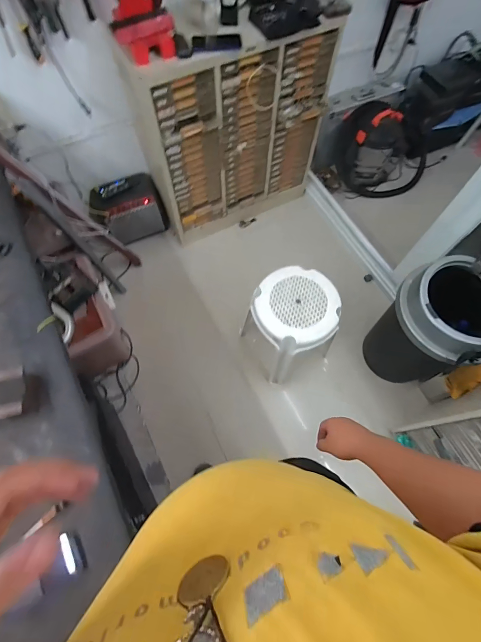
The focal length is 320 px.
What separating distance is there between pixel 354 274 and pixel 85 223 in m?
1.372

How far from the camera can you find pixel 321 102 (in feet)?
4.637

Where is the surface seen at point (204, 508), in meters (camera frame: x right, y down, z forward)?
(-0.040, 0.209, 0.358)

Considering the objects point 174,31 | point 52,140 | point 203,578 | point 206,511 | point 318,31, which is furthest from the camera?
point 52,140

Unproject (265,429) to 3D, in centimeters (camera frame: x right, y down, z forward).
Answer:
(12.0, 51.2, 151.3)

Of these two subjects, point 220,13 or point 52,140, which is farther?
point 52,140

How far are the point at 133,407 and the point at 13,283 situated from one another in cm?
80.1

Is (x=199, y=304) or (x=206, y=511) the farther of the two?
(x=199, y=304)

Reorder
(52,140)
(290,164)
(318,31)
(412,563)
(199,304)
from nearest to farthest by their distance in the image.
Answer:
1. (412,563)
2. (318,31)
3. (52,140)
4. (290,164)
5. (199,304)

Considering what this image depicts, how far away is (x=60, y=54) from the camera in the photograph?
113.1 cm

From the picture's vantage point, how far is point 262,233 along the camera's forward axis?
1.929 meters

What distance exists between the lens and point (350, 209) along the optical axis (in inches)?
80.24

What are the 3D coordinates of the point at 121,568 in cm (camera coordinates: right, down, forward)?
(-12.5, 26.0, 33.8)

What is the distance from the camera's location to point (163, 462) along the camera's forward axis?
55.74 inches

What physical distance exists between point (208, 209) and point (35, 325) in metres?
1.093

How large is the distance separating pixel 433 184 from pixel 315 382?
4.825 ft

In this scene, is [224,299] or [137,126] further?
[224,299]

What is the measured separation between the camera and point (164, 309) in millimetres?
1861

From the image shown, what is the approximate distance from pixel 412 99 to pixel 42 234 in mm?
2283

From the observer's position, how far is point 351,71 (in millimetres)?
1745

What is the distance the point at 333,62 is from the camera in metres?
1.299

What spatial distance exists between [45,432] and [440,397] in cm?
146.0

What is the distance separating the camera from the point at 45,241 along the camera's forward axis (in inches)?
50.21
